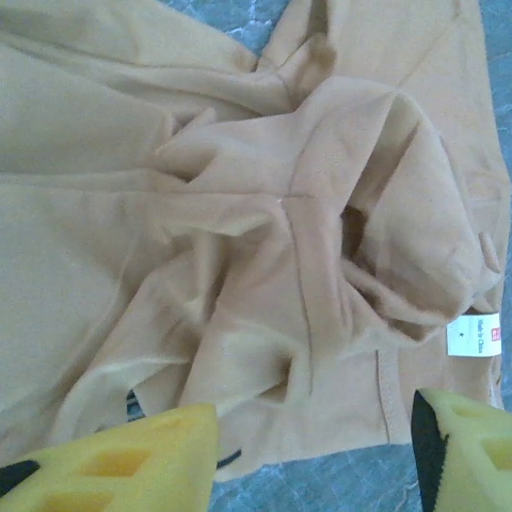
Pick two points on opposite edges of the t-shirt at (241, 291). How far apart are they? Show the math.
Actual size ≈ 17.9 cm
Endpoints: (241, 47), (241, 476)
Size in the image = 476 - 47 = 429 px
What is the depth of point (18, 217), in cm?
13.0
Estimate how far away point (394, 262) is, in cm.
14.5
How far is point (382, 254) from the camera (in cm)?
14.5
